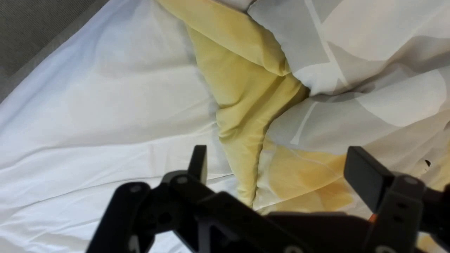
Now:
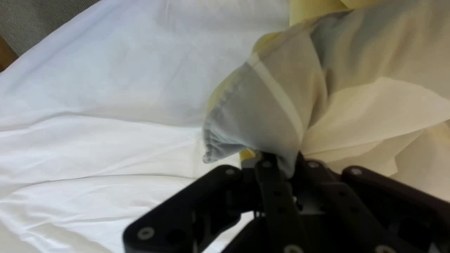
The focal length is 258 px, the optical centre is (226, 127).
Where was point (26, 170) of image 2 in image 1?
[19, 196]
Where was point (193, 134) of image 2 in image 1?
[147, 146]
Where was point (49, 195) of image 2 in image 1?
[42, 211]
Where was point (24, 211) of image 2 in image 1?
[24, 228]
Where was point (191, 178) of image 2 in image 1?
[152, 178]
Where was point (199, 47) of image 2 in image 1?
[136, 85]
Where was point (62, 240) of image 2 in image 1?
[60, 244]
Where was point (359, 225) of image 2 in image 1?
on the gripper
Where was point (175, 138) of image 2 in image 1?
[133, 152]
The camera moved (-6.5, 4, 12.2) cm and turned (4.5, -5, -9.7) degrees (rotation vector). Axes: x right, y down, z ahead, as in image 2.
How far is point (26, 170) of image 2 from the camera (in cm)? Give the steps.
In image 1: (19, 196)
Lens distortion: small
With the camera's turn undone = (19, 196) rotated by (-4.5, 5, 9.7) degrees = (41, 180)
Disparity in x = 41 - 26 = 15 px
Pixels from centre = 41 - 226 = -185 px
Depth = (focal length · move right - pixels from centre · move ahead) / disparity = (258 · (-6.5) - (-185) · 12.2) / 15 = (-1677 - (-2257)) / 15 = 580 / 15 = 38.7 cm
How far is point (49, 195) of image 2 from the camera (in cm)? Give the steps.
In image 1: (42, 211)
Lens distortion: small
With the camera's turn undone = (42, 211) rotated by (-4.5, 5, 9.7) degrees = (58, 199)
Disparity in x = 58 - 49 = 9 px, too small to triangulate
Depth ≈ 40.9 cm
